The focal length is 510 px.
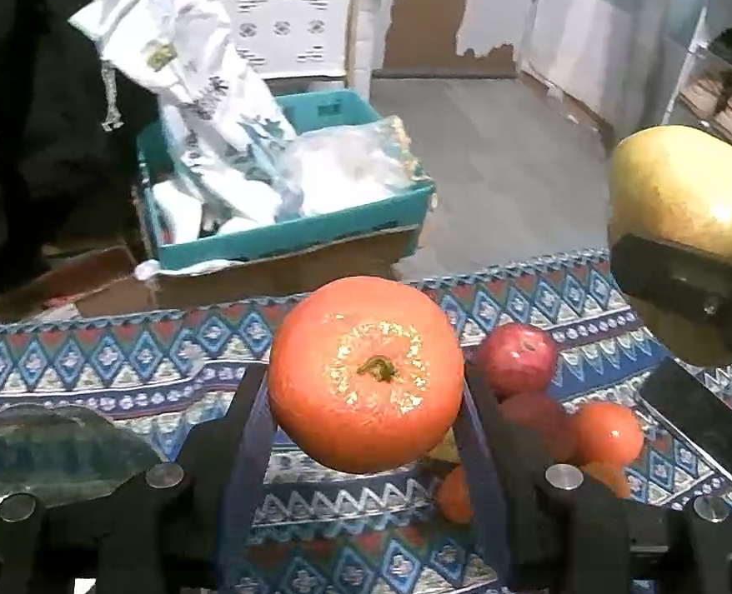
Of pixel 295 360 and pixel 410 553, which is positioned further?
pixel 410 553

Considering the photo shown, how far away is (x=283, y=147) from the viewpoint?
649mm

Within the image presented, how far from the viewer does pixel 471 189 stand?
1282 mm

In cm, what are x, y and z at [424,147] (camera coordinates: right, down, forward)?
(16.7, -41.8, 139.2)

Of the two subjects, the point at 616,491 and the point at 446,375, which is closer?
the point at 446,375

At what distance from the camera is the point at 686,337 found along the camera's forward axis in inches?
5.21

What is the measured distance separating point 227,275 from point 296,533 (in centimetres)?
34.1

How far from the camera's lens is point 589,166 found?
4.759 feet

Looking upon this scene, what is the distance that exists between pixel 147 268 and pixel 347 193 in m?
0.261

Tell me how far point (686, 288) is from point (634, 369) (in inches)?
16.05

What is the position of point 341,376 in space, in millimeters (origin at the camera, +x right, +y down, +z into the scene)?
(-5, 16, 100)

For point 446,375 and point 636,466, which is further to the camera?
point 636,466

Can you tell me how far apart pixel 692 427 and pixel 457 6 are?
163.0cm

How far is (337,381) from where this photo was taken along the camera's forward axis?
0.100 meters

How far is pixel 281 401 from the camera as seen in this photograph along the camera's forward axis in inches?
4.09

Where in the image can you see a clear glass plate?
(31, 460)

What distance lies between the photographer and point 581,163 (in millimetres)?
1454

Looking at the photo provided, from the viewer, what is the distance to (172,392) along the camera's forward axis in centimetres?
39.1
